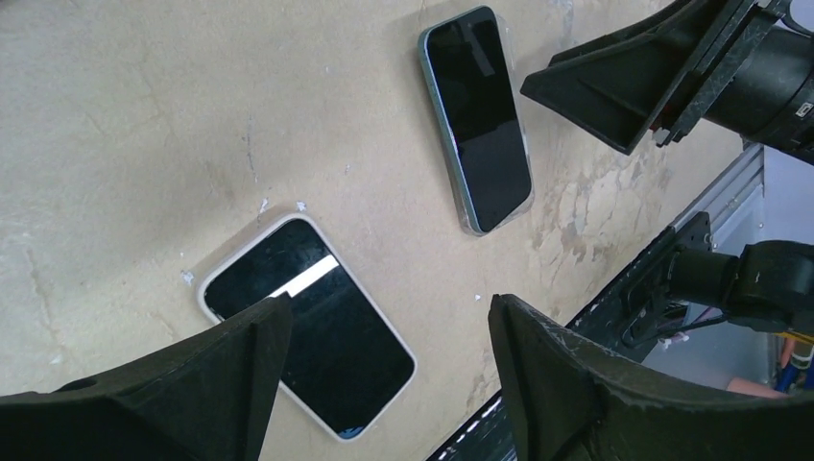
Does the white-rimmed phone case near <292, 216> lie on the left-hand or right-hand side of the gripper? Left.
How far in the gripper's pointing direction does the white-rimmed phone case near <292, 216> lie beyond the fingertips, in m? About 0.080 meters.
